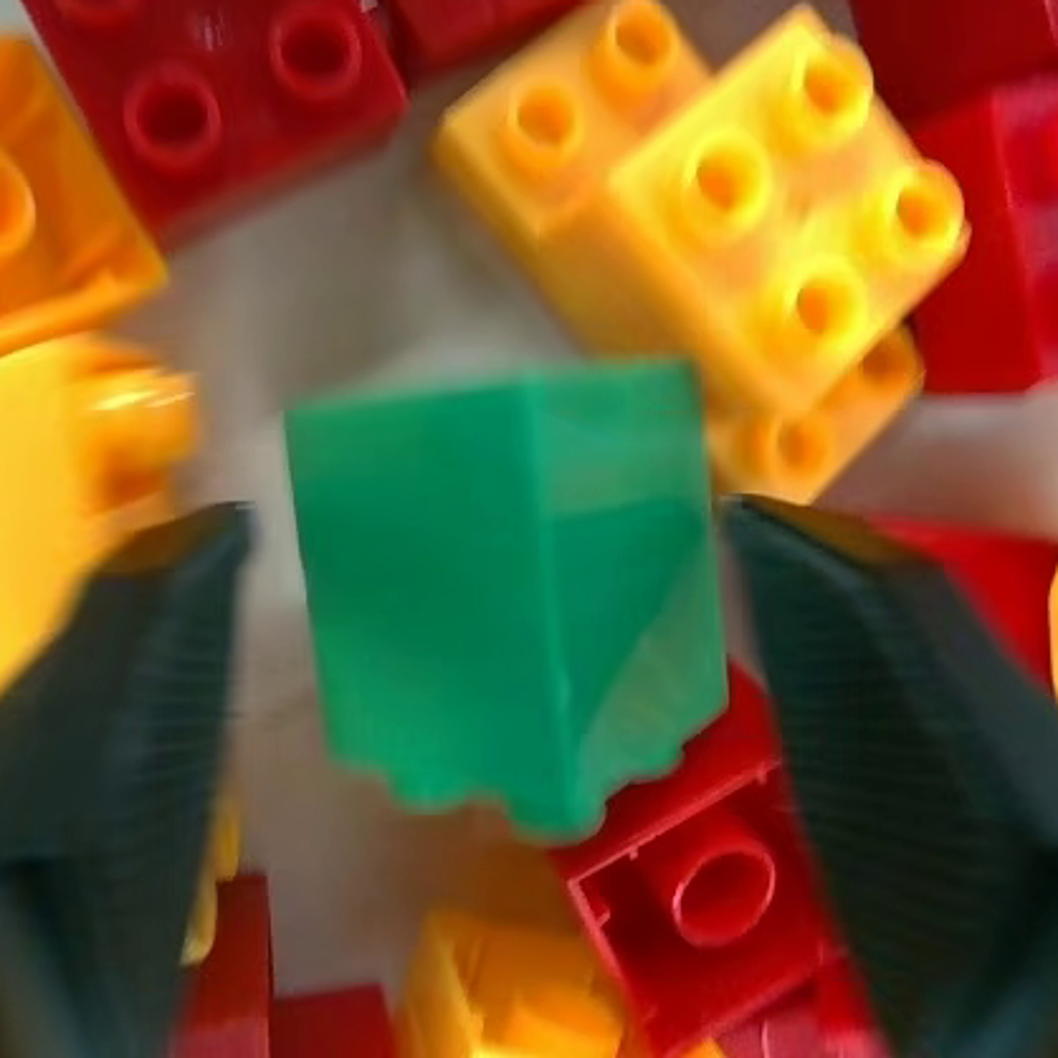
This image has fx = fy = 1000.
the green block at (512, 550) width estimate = 4.1 cm
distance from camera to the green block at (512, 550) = 8.6 cm
